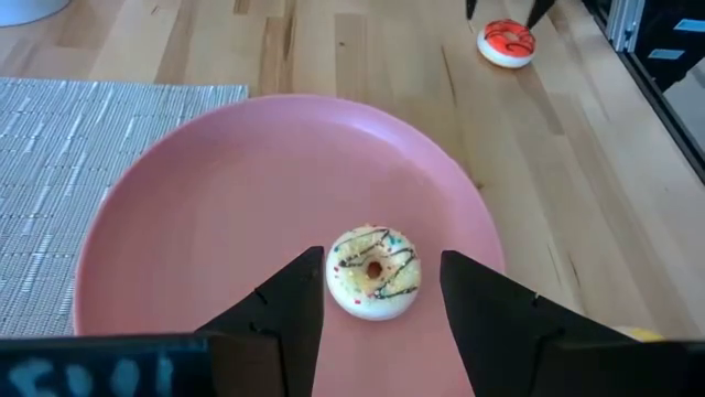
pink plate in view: Yes
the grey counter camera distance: Not in the image
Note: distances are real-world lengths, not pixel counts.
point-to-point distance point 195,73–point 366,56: 13 cm
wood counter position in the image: 552,199
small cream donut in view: Yes
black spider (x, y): Black spider not found
